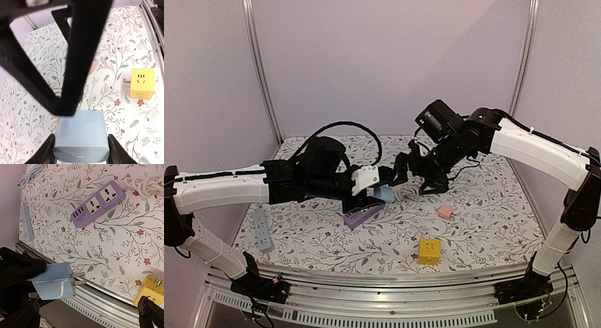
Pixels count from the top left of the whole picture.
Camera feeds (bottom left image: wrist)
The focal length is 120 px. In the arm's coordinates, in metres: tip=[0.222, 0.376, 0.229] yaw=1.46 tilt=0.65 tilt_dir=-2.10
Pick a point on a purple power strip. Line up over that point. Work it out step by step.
Purple power strip: pixel (98, 203)
Spot straight below the gripper: (138, 252)
Error right in the picture ≈ -0.091 m
Error up in the picture ≈ 0.119 m
Picture right, in the arm's axes = (cos(yaw), sin(yaw)) = (cos(1.46), sin(1.46)) = (0.111, 0.994)
Picture up, in the arm's axes = (-sin(yaw), cos(yaw)) = (-0.994, 0.111)
Move = error right · picture right + error up · picture up = -0.091 · (0.111, 0.994) + 0.119 · (-0.994, 0.111) = (-0.128, -0.077) m
Goal = tip + move = (0.222, 0.376) + (-0.128, -0.077) = (0.094, 0.299) m
Distance to move = √((-0.128)² + (-0.077)²) = 0.149 m
Already lined up (within 0.02 m)? 0.149 ≥ 0.02, so no
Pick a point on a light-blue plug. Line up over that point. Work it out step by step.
Light-blue plug: pixel (54, 283)
Spot straight below the gripper: (138, 252)
Error right in the picture ≈ -0.039 m
Error up in the picture ≈ 0.011 m (measured in the arm's xy plane; from this camera angle, the point appears below the landing spot)
Picture right, in the arm's axes = (cos(yaw), sin(yaw)) = (cos(1.46), sin(1.46)) = (0.111, 0.994)
Picture up, in the arm's axes = (-sin(yaw), cos(yaw)) = (-0.994, 0.111)
Move = error right · picture right + error up · picture up = -0.039 · (0.111, 0.994) + 0.011 · (-0.994, 0.111) = (-0.015, -0.038) m
Goal = tip + move = (0.222, 0.376) + (-0.015, -0.038) = (0.207, 0.338) m
Distance to move = √((-0.015)² + (-0.038)²) = 0.041 m
Already lined up (within 0.02 m)? 0.041 ≥ 0.02, so no
